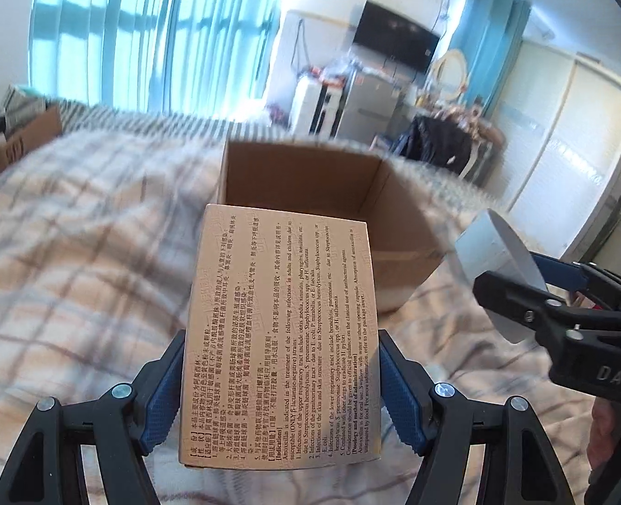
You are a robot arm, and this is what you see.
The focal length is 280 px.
camera to the spot at 247,408 longer than camera to the spot at 75,91? (Y/N) N
Check whether the distance from the camera to the spot at 217,335 exceeds 7 inches. (Y/N) N
Tell me the distance from the camera to the spot at 201,23. Report lengths in inches. Number only. 62
Which has the larger distance to the camera, the spot at 234,426 or the spot at 176,64? spot at 176,64
Work out how far the spot at 509,181 is from the camera's viewpoint. Report lengths in inches. Number only. 86
How much is the distance from the spot at 509,181 to the spot at 234,426 in inches? Number only. 117
